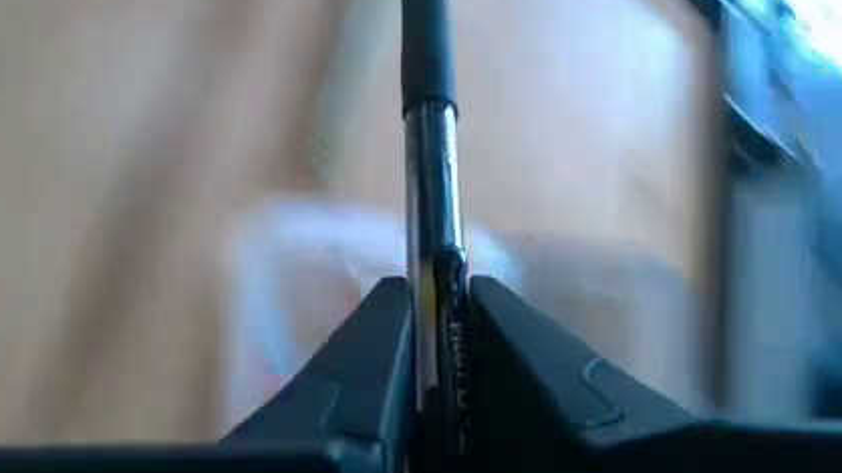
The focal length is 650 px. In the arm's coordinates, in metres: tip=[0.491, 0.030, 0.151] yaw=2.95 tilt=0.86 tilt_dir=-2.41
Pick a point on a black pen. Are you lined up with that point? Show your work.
Black pen: at (426, 129)
Spot straight below the gripper: (154, 344)
Gap right in the image ≈ -0.008 m (measured in the arm's xy plane; from this camera angle, the point appears right of the landing spot)
Gap up in the image ≈ 0.027 m
Image right, in the arm's axes = (cos(yaw), sin(yaw)) = (cos(2.95), sin(2.95)) = (-0.982, 0.190)
Image up, in the arm's axes = (-sin(yaw), cos(yaw)) = (-0.190, -0.982)
Move = gap right × image right + gap up × image up = -0.008 × (-0.982, 0.190) + 0.027 × (-0.190, -0.982) = (0.003, -0.028) m
New position = tip + move = (0.491, 0.030) + (0.003, -0.028) = (0.494, 0.002) m
Distance to move = √(0.003² + (-0.028)²) = 0.028 m
Lined up (within 0.02 m)? 0.028 ≥ 0.02, so no
